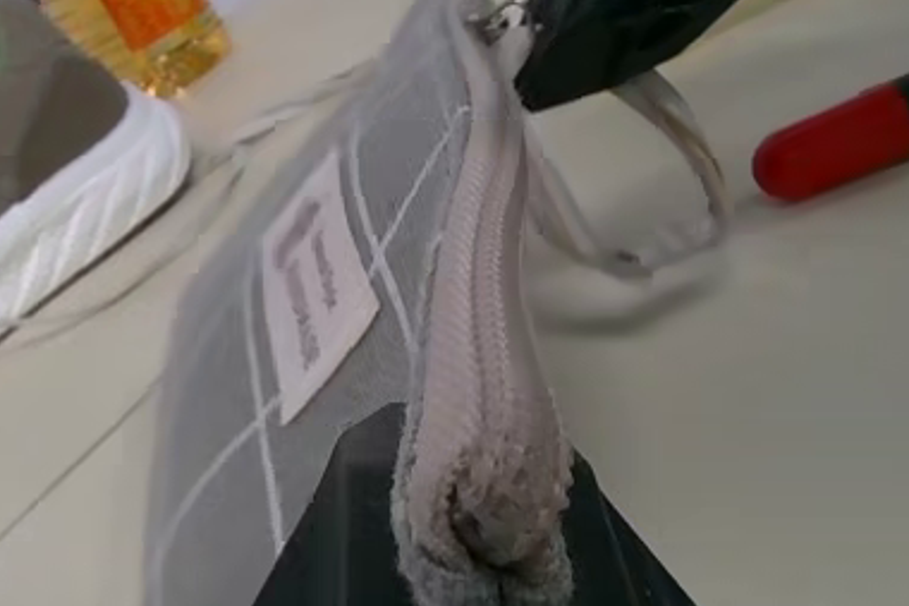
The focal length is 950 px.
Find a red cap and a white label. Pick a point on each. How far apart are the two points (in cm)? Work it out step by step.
Red cap: pixel (869, 132), depth ≈ 20.2 cm
White label: pixel (321, 303), depth ≈ 15.9 cm
Difference across the image ≈ 12.3 cm
Depth difference = 20.2 - 15.9 = 4.3 cm
Total distance = sqrt(difference across the image^2 + depth difference^2) = sqrt(12.3^2 + 4.3^2) = 13.0 cm
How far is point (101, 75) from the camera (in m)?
0.41
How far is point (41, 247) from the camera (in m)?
0.38
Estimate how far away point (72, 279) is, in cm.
39.4
